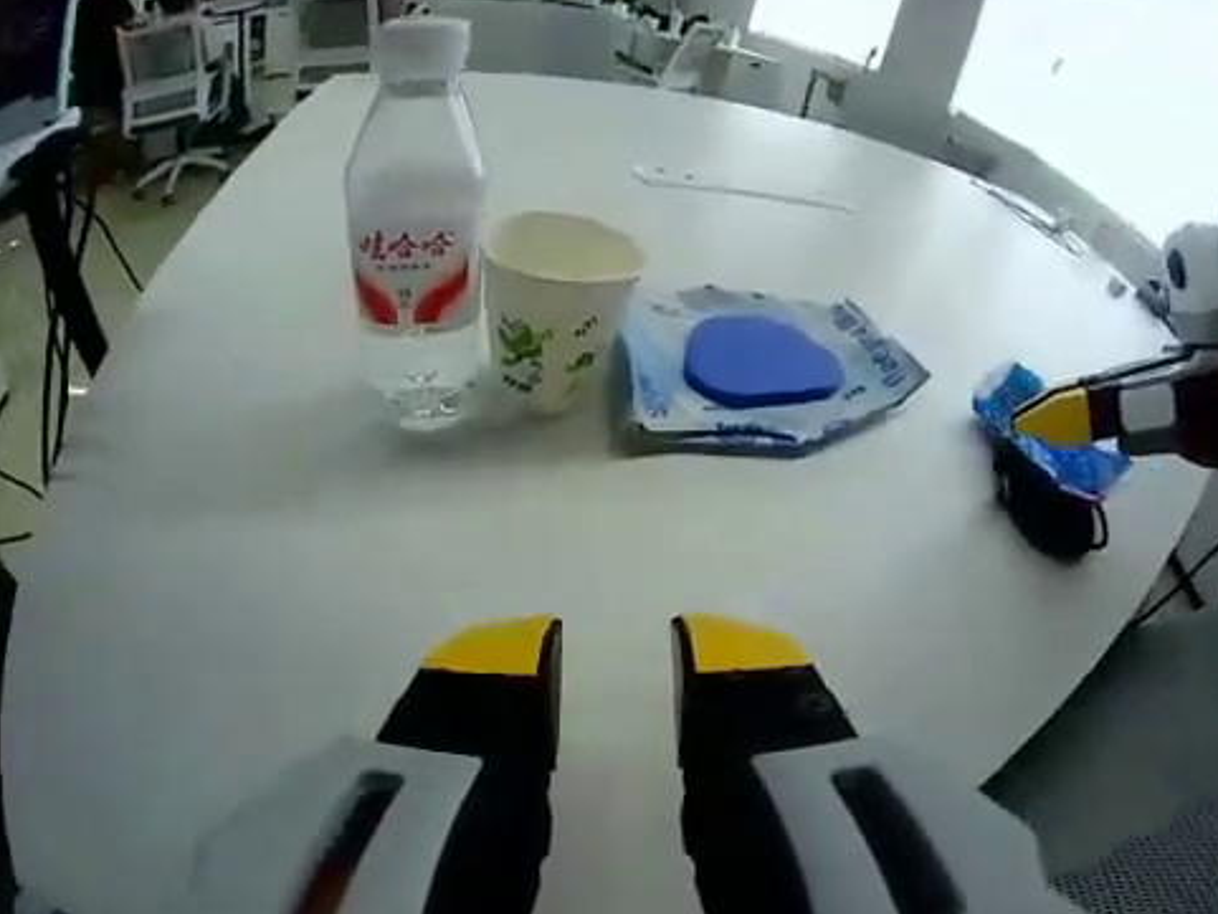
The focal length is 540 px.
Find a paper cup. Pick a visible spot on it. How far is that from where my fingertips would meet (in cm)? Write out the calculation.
Where the fingertips would meet: at (607, 590), depth ≈ 12.4 cm
Paper cup: at (533, 282), depth ≈ 20.9 cm
Forward = object depth - fingertip depth = 20.9 - 12.4 = 8.5 cm
Right of the fingertips ≈ -3.1 cm
Down from the fingertips ≈ -9.1 cm
Total distance = sqrt(forward^2 + right^2 + down^2) = sqrt(8.5^2 + (-3.1)^2 + (-9.1)^2) = 12.8 cm
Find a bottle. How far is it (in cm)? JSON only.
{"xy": [414, 175], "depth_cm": 16.2}
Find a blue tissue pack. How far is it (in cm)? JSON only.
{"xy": [1004, 388], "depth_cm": 32.2}
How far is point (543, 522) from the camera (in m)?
0.22
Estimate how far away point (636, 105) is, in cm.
84.7
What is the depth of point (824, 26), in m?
3.10
